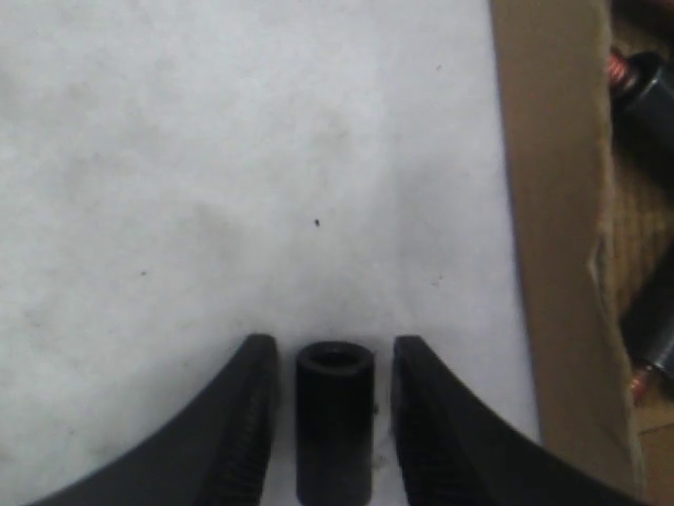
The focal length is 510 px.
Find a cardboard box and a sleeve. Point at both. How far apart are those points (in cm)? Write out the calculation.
Cardboard box: pixel (548, 233), depth ≈ 11.0 cm
Sleeve: pixel (335, 423), depth ≈ 11.0 cm
Difference across the image ≈ 6.0 cm
Depth difference = 11.0 - 11.0 = 0.0 cm
Distance = sqrt(difference across the image^2 + depth difference^2) = sqrt(6.0^2 + 0.0^2) = 6.0 cm
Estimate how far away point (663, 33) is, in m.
0.124
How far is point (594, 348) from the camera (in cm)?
10.4
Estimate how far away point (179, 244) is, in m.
0.112
